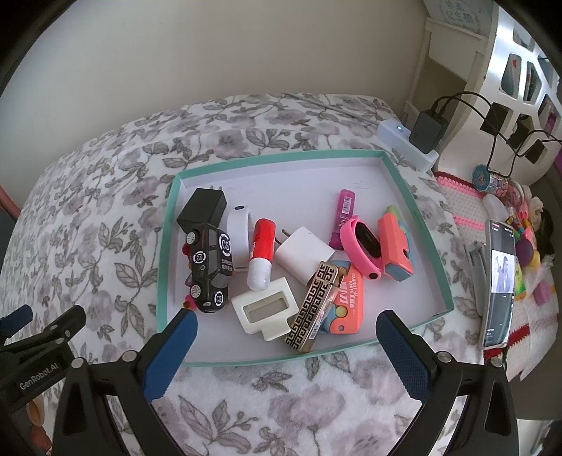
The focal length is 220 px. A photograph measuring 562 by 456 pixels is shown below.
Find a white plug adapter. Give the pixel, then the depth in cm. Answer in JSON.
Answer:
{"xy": [304, 254], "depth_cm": 19.6}

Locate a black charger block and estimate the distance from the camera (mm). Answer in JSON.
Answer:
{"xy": [203, 208], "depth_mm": 222}

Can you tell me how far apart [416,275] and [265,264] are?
170 millimetres

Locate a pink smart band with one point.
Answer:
(361, 246)

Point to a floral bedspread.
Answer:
[87,217]

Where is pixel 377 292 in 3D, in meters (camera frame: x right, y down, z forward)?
(0.095, 0.047, 0.205)

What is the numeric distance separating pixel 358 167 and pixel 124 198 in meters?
0.37

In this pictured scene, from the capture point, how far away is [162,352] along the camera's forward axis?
0.07 m

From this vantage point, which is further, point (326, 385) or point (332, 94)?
point (332, 94)

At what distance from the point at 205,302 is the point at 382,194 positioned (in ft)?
0.81

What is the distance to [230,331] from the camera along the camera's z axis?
0.19m

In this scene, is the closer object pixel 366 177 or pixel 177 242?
pixel 177 242

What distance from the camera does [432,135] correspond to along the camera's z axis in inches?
9.27

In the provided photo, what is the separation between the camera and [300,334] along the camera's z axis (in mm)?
170

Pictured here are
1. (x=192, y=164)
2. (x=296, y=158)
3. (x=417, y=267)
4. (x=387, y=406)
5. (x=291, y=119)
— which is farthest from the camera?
(x=291, y=119)

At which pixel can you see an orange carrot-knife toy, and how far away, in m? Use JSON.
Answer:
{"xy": [346, 301], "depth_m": 0.182}

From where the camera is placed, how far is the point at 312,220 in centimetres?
24.4

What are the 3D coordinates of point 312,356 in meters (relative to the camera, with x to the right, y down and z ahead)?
(0.022, 0.086, 0.154)

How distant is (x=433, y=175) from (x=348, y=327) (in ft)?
0.98

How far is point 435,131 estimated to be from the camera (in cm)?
22.6

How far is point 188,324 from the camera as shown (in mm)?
94

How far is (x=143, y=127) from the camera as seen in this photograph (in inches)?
14.90

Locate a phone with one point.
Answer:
[498,284]
